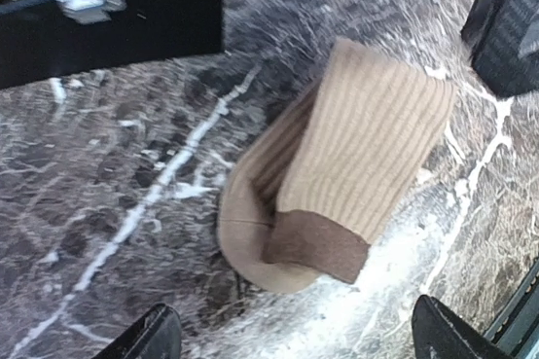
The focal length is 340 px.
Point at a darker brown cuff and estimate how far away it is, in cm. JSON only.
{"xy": [307, 239], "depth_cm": 16.8}
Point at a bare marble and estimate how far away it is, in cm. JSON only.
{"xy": [110, 162], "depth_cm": 17.6}
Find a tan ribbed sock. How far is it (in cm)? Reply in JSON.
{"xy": [249, 196], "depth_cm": 18.2}
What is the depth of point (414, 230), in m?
0.20
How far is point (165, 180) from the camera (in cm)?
17.9
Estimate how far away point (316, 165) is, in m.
0.17
